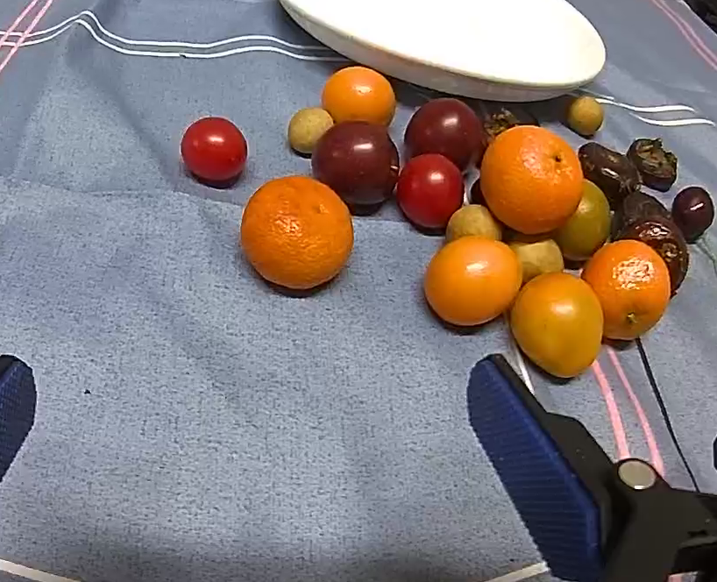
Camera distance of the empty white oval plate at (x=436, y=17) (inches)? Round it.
Roughly 15 inches.
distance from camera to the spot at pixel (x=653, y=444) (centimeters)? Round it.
The camera is 19 centimeters from the spot at pixel (x=653, y=444).
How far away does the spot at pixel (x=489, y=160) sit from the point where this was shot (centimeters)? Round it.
Roughly 21 centimeters from the viewpoint.
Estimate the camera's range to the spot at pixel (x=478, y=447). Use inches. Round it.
The spot at pixel (x=478, y=447) sits about 7 inches away.
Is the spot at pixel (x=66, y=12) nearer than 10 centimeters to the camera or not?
No.
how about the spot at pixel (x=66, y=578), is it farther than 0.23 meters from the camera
No.
